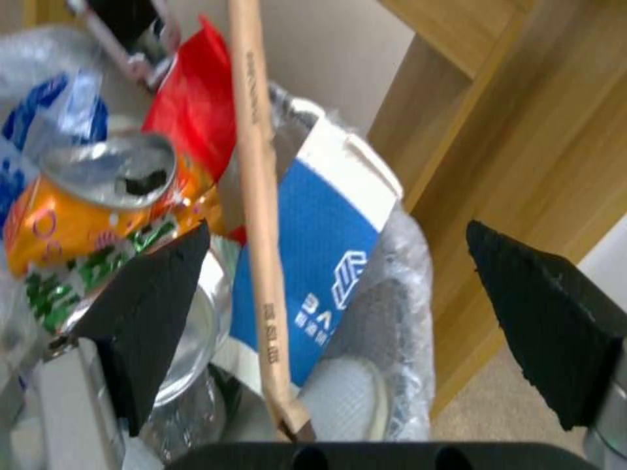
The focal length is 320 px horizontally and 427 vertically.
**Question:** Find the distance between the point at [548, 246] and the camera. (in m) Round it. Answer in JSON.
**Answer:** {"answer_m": 0.36}

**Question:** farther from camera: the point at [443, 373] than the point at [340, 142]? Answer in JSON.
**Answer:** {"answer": true}

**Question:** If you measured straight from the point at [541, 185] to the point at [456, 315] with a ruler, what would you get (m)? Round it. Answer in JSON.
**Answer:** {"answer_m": 0.18}

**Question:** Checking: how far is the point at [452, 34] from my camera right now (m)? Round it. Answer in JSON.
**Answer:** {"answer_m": 0.38}

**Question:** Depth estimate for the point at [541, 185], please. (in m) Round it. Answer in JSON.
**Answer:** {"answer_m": 0.40}

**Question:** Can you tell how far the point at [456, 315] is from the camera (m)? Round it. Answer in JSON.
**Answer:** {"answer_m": 0.48}

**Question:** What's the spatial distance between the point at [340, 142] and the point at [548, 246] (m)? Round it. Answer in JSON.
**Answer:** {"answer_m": 0.32}

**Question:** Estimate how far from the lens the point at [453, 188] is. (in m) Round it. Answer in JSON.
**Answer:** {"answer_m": 0.57}

